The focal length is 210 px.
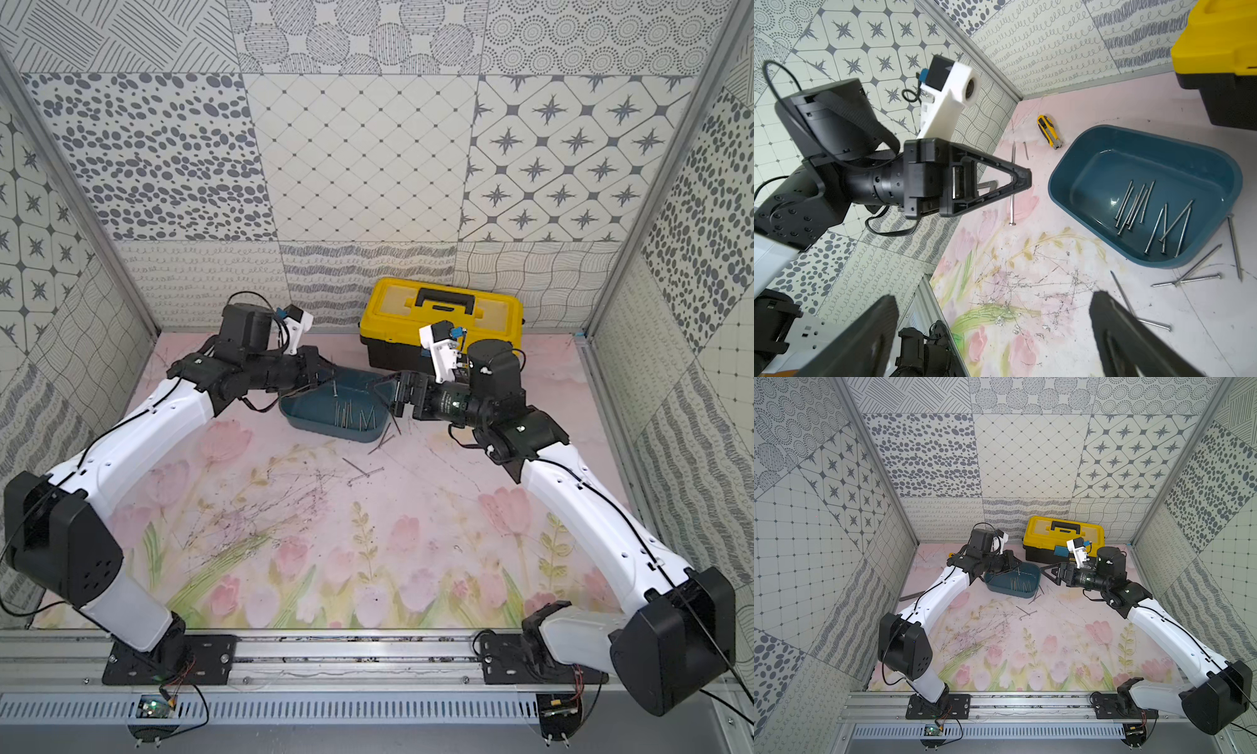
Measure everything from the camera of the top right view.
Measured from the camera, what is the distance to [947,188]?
0.193 metres

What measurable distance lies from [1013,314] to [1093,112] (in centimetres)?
46.7

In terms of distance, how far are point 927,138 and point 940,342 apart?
22.10 inches

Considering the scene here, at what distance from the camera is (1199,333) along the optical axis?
0.880 feet

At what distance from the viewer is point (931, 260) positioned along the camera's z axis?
0.779 meters

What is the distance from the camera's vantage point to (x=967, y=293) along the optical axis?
0.571 meters

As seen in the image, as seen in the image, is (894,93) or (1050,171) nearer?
(1050,171)

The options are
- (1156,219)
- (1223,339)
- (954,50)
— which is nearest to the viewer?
(1223,339)

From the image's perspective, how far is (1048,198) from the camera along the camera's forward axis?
0.511 m

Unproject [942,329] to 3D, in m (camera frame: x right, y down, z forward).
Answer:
(-0.174, 0.353, 0.567)

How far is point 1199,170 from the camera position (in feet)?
1.036

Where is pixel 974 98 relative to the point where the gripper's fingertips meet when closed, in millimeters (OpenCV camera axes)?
(-28, -139, 128)

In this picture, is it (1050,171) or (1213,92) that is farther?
(1050,171)

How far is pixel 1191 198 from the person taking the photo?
32.2 centimetres

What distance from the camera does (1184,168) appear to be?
33.8 cm

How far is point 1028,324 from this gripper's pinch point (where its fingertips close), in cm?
38.0

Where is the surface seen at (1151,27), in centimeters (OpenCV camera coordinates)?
(27.4, -28.2, 41.2)

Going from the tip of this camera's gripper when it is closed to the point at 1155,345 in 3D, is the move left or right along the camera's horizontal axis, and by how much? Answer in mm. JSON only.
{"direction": "right", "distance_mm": 52}

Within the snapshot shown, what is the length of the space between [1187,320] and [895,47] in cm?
82.2

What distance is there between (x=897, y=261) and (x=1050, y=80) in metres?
0.757

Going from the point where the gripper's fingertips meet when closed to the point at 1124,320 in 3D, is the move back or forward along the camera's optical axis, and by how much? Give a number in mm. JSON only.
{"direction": "back", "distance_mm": 17}

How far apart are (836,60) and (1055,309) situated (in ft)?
2.468

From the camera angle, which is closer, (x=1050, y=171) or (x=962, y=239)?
(x=1050, y=171)

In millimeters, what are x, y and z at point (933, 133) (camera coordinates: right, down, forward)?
(-73, -51, 205)

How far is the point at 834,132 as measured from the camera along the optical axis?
7.04 inches

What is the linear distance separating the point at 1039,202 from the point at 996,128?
412mm

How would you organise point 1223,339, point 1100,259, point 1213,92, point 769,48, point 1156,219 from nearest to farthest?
1. point 1223,339
2. point 1213,92
3. point 1156,219
4. point 1100,259
5. point 769,48
